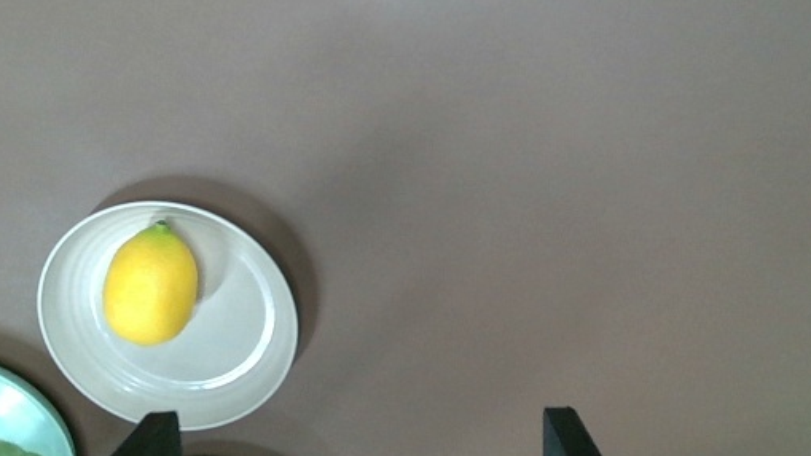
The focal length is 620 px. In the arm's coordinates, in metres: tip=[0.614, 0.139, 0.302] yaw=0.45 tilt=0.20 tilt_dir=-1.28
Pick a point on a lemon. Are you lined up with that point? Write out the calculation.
Lemon: at (150, 290)
Spot straight below the gripper: (397, 147)
Gap right in the image ≈ -0.167 m
Gap up in the image ≈ -0.085 m
Image right, in the arm's axes = (cos(yaw), sin(yaw)) = (cos(0.45), sin(0.45)) = (0.900, 0.435)
Image up, in the arm's axes = (-sin(yaw), cos(yaw)) = (-0.435, 0.900)
Move = gap right * image right + gap up * image up = -0.167 * (0.900, 0.435) + (-0.085) * (-0.435, 0.900) = (-0.113, -0.149) m
New position = tip + move = (0.614, 0.139) + (-0.113, -0.149) = (0.501, -0.010) m
Length of the move = sqrt((-0.113)^2 + (-0.149)^2) = 0.187 m
Lined up (within 0.02 m)? 0.187 >= 0.02, so no
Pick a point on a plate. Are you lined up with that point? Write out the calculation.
Plate: at (228, 362)
Spot straight below the gripper: (397, 147)
Gap right in the image ≈ -0.136 m
Gap up in the image ≈ -0.172 m
Image right, in the arm's axes = (cos(yaw), sin(yaw)) = (cos(0.45), sin(0.45)) = (0.900, 0.435)
Image up, in the arm's axes = (-sin(yaw), cos(yaw)) = (-0.435, 0.900)
Move = gap right * image right + gap up * image up = -0.136 * (0.900, 0.435) + (-0.172) * (-0.435, 0.900) = (-0.048, -0.214) m
New position = tip + move = (0.614, 0.139) + (-0.048, -0.214) = (0.566, -0.075) m
Length of the move = sqrt((-0.048)^2 + (-0.214)^2) = 0.219 m
Lined up (within 0.02 m)? 0.219 >= 0.02, so no
